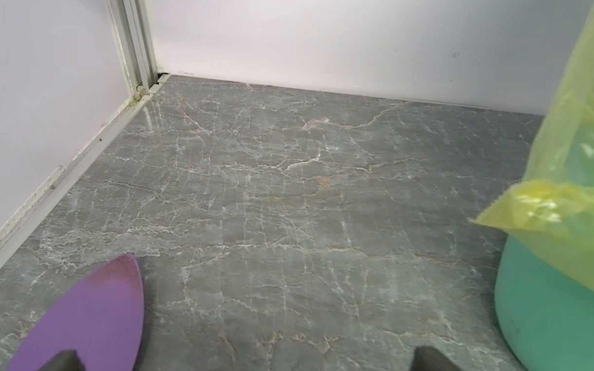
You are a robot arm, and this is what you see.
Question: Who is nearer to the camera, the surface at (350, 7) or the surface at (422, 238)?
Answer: The surface at (422, 238)

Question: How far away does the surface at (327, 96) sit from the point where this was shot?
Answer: Roughly 40.9 centimetres

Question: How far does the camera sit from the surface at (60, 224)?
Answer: Roughly 24.0 centimetres

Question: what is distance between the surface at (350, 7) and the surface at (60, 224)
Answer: Roughly 36.3 centimetres

